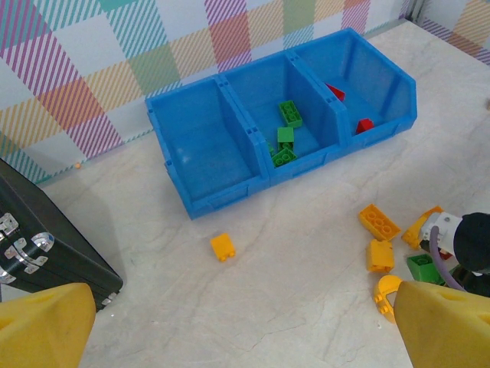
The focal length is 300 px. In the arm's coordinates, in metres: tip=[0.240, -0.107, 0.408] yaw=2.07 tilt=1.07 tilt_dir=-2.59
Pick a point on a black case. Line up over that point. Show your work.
Black case: pixel (44, 253)
Where the gripper would land: below the image
Gap right in the image ≈ -0.232 m
Gap up in the image ≈ 0.101 m
Image right, in the arm's axes = (cos(yaw), sin(yaw)) = (cos(2.07), sin(2.07)) = (-0.479, 0.878)
Image up, in the arm's axes = (-sin(yaw), cos(yaw)) = (-0.878, -0.479)
Move = gap right × image right + gap up × image up = -0.232 × (-0.479, 0.878) + 0.101 × (-0.878, -0.479) = (0.022, -0.252) m
New position = tip + move = (0.240, -0.107) + (0.022, -0.252) = (0.262, -0.359) m
Distance to move = √(0.022² + (-0.252)²) = 0.253 m
Already lined up (within 0.02 m)? 0.253 ≥ 0.02, so no
